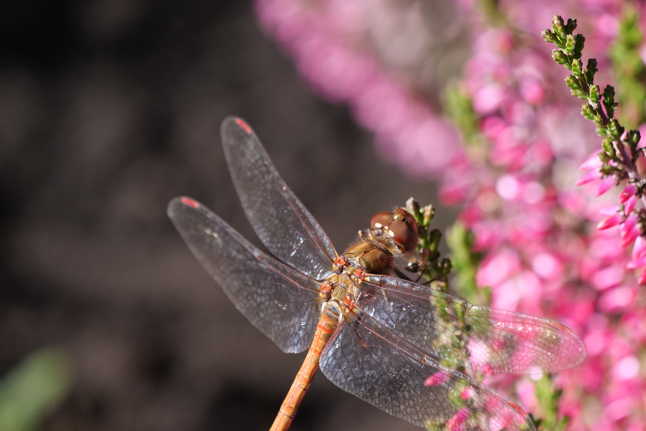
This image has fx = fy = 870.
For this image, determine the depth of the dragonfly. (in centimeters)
11.2 centimetres
